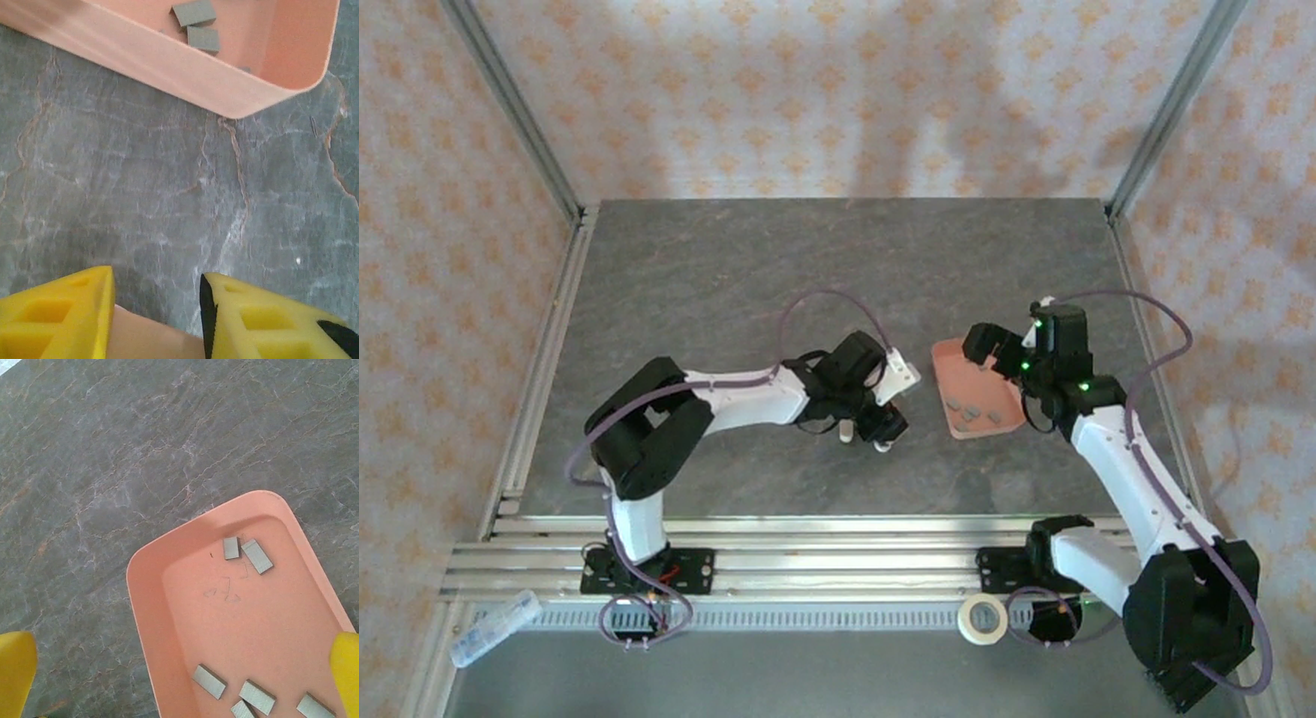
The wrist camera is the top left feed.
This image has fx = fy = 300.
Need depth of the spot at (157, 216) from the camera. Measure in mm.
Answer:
135 millimetres.
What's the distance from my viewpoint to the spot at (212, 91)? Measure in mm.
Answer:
132 millimetres.
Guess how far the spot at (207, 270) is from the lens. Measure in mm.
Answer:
138 millimetres.
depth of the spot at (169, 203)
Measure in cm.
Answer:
13.8 centimetres.
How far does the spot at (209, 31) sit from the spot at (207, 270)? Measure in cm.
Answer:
12.2 centimetres.
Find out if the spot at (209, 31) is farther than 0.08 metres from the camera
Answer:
Yes.
